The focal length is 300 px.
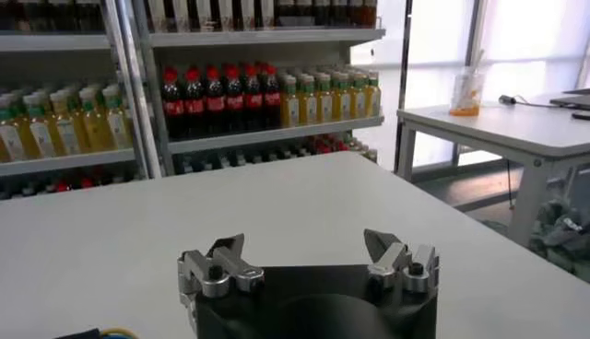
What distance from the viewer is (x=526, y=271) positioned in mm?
314

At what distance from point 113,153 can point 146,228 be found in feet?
2.418

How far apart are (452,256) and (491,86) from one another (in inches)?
105.00

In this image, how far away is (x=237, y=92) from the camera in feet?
3.701

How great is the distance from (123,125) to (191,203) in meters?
0.715

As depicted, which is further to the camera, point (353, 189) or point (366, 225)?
point (353, 189)

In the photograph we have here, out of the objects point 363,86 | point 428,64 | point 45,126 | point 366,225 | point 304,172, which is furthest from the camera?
point 428,64

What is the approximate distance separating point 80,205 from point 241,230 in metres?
0.294

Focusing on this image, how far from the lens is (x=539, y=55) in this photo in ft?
8.339

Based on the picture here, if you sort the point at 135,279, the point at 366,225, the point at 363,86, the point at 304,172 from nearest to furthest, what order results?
the point at 135,279
the point at 366,225
the point at 304,172
the point at 363,86

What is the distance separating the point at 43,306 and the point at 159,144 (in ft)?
2.614

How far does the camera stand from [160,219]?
44.7cm

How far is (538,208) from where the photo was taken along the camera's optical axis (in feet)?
2.510

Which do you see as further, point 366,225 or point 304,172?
point 304,172

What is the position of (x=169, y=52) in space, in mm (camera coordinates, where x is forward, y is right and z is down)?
(1269, -546, -498)

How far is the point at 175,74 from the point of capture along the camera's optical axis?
1.049 m

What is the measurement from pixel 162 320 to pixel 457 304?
27.3 cm

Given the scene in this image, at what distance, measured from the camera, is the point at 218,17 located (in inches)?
42.13

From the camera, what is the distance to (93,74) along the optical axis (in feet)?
4.044

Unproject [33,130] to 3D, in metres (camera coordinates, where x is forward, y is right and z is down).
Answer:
(0.948, -0.839, -0.128)

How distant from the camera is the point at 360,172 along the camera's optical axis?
1.939ft

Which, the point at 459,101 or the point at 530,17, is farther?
the point at 530,17

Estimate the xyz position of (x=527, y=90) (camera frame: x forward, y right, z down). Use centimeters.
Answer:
(263.2, 202.1, -70.4)
